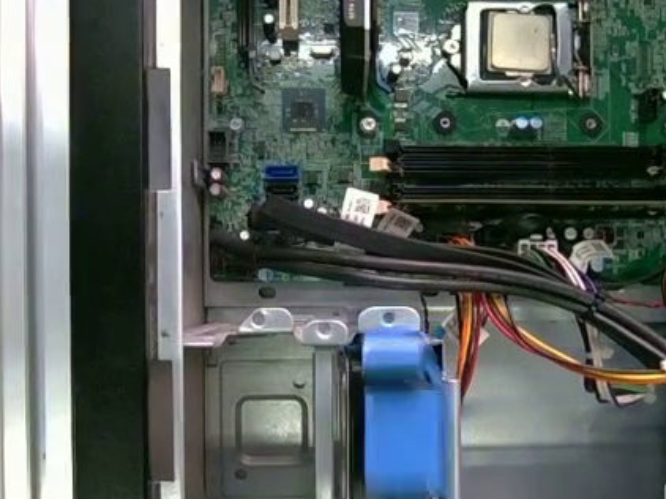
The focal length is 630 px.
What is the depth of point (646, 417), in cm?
33.4
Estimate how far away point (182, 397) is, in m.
0.164
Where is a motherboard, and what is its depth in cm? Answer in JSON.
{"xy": [466, 43], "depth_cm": 31.0}
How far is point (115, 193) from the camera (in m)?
0.156
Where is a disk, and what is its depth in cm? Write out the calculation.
Position in the image: (401, 408)
Endpoints: (400, 326), (407, 498)
Size in pixels = √((407 − 400)² + (498 − 326)²) = 172 px
Actual size ≈ 4.6 cm
Depth = focal length × actual size / size in pixels = 630 × 4.6 / 172 = 16.8 cm
